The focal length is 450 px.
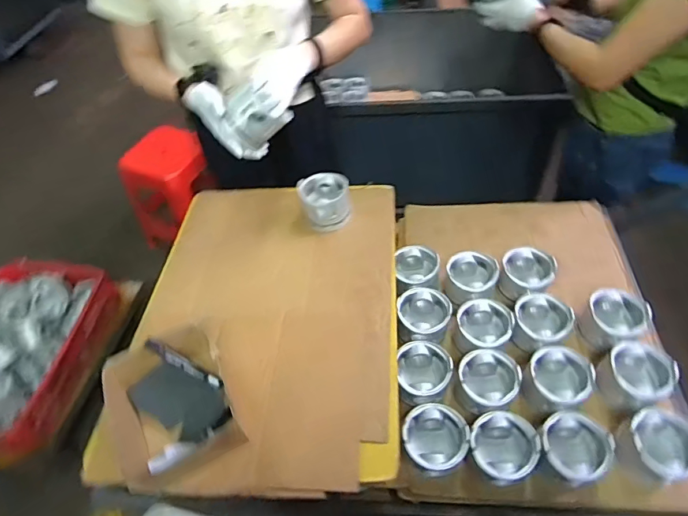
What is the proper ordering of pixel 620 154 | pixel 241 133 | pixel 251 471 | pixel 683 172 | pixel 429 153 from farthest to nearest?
1. pixel 683 172
2. pixel 429 153
3. pixel 620 154
4. pixel 241 133
5. pixel 251 471

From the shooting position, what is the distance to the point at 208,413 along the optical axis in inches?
30.96

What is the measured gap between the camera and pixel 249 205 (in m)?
1.07

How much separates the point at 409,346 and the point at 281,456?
0.944ft

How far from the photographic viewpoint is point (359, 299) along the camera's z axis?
85.9 cm

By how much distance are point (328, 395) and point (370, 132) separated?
89.0 centimetres

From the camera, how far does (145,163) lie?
1.79 metres

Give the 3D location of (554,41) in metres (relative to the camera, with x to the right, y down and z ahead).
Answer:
(0.466, -0.478, 0.969)

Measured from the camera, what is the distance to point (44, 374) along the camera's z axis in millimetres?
1426

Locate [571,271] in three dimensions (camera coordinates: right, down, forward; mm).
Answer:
(512, 31, 982)

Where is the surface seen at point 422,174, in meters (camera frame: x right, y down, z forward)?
(0.249, -0.262, 1.397)

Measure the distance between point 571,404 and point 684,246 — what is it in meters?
1.46

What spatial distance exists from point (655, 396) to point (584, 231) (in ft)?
1.38

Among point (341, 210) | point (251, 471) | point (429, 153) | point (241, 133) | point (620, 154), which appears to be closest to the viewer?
point (251, 471)

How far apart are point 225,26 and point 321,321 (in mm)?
585

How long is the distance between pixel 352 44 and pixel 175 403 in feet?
2.69

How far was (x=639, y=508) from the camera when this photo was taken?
720 mm

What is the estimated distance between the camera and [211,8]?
83.0cm

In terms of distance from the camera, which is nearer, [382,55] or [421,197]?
[421,197]

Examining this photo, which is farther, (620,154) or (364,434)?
(620,154)

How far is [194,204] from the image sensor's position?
3.546 ft

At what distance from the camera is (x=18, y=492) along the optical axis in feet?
4.59

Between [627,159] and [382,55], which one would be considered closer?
[627,159]
